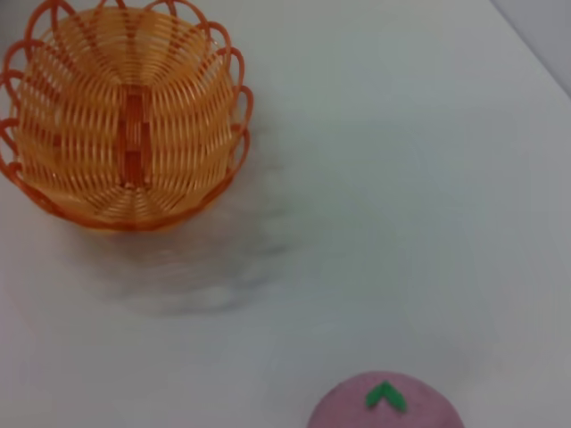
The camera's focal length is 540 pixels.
closer one (point 285,219, point 268,28):
Point 285,219
sensor-to-point 553,204 distance:
0.350 metres
point 539,63 camera depth:
0.439 metres
spatial distance point 109,318 to point 553,204:
0.276 metres
closer to camera (point 153,73 vs point 109,318):
Point 109,318
point 335,205 depth value:
0.318 metres
